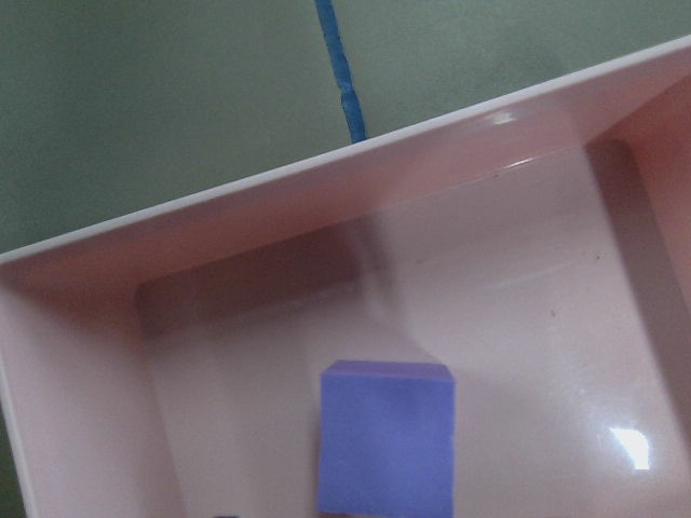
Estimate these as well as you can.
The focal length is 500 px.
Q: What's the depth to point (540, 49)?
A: 11.5in
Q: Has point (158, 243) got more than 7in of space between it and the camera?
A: yes
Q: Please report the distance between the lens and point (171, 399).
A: 11.6in
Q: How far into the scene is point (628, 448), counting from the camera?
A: 10.6in
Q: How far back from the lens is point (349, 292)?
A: 11.4in
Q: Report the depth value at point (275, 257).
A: 11.7in
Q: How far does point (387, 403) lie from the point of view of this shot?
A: 8.9in
